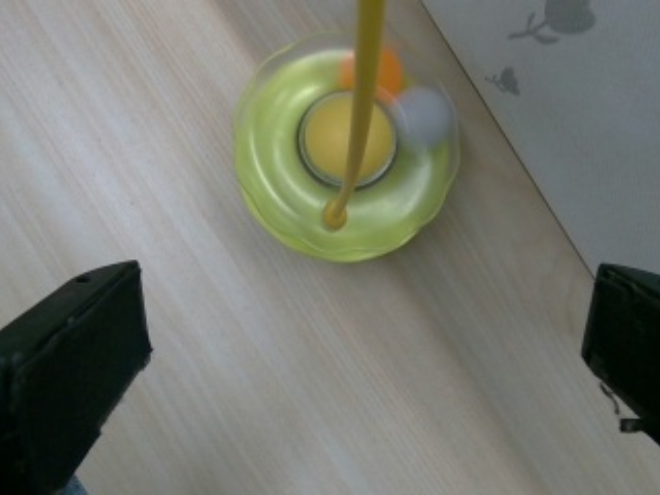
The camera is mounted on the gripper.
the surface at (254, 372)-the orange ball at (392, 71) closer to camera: orange ball at (392, 71)
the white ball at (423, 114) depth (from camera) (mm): 166
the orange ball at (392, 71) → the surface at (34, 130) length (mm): 175
